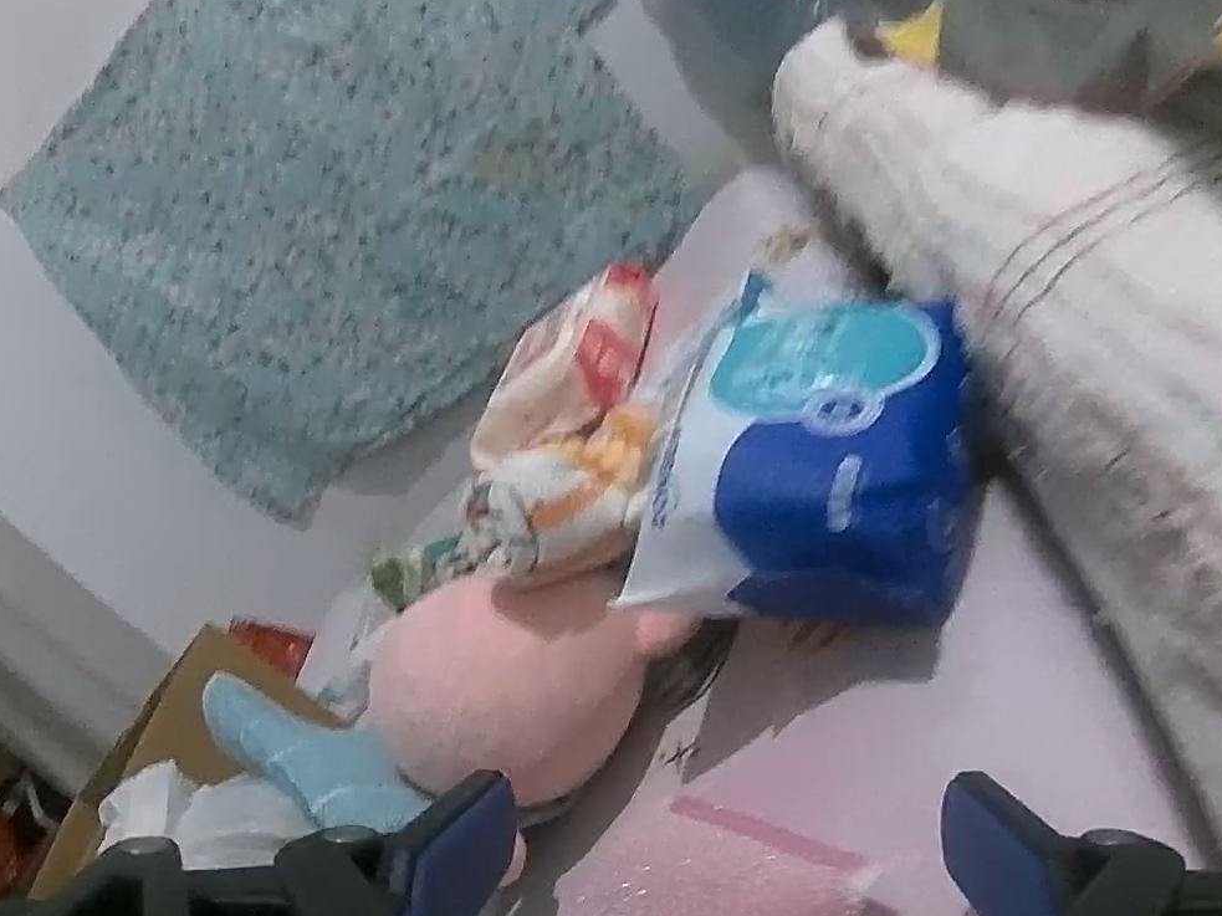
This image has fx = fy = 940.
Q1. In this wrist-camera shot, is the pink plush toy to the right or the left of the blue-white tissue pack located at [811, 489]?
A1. Left.

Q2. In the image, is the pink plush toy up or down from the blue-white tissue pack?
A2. Down.

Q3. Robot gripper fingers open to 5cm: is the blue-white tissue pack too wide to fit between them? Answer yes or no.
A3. Yes.

